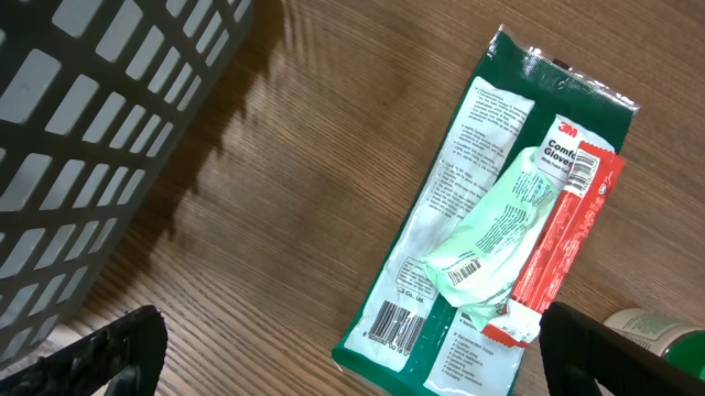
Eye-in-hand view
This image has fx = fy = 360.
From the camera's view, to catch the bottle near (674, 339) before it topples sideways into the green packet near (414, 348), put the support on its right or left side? Left
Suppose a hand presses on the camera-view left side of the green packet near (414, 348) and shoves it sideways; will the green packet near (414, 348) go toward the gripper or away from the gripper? Away from the gripper
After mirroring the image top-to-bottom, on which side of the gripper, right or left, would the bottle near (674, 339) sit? Right
